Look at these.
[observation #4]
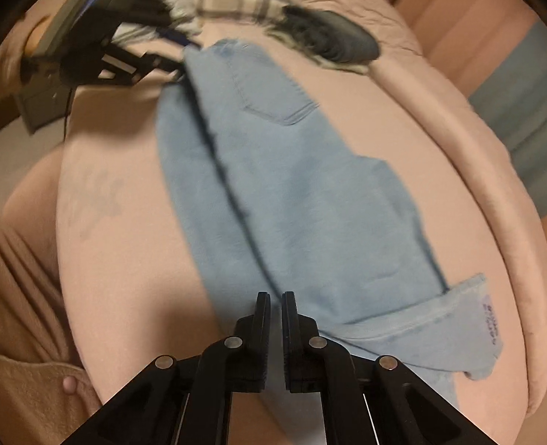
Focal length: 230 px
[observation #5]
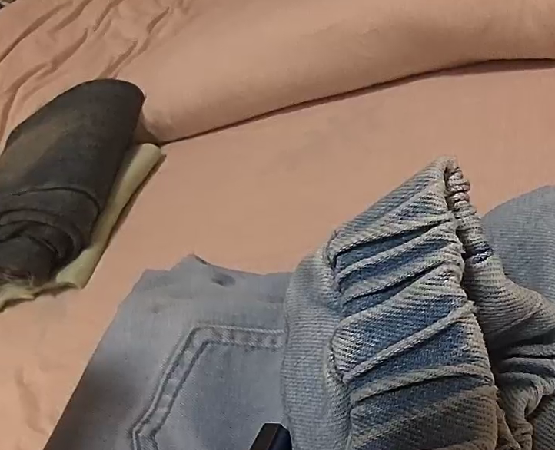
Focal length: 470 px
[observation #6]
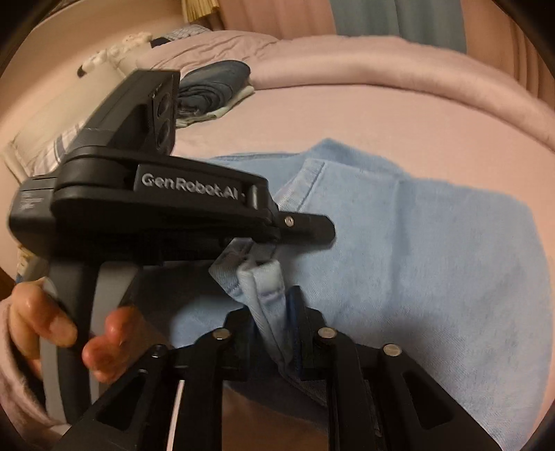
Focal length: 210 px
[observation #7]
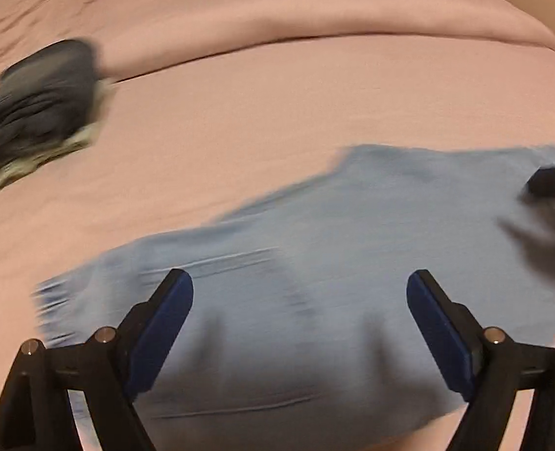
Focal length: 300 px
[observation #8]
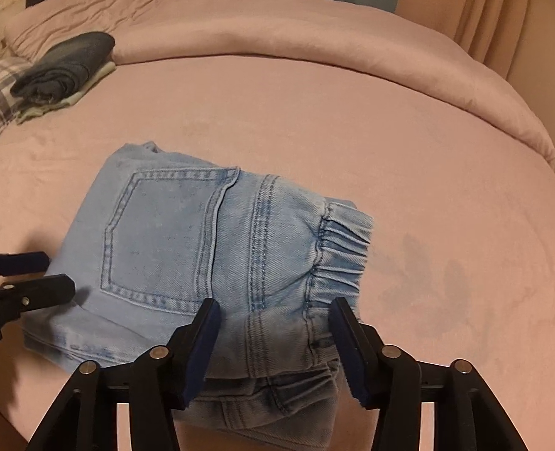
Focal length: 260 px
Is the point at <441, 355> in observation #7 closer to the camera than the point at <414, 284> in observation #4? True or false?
True

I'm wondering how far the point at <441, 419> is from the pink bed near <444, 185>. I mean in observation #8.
About 9.8 in

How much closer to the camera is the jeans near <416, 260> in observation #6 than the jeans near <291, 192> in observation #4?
2.2 in

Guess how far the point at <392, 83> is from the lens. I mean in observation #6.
About 10.3 in

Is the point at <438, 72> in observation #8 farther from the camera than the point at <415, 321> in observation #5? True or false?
True

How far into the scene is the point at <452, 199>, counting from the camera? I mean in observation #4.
About 10.7 in

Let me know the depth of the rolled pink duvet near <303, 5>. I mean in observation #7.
About 15.0 in

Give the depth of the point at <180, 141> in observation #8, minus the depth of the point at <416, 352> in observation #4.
4.2 in

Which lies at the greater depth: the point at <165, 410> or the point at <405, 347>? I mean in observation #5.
The point at <165, 410>

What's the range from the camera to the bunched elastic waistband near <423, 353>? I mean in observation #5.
About 3.4 in

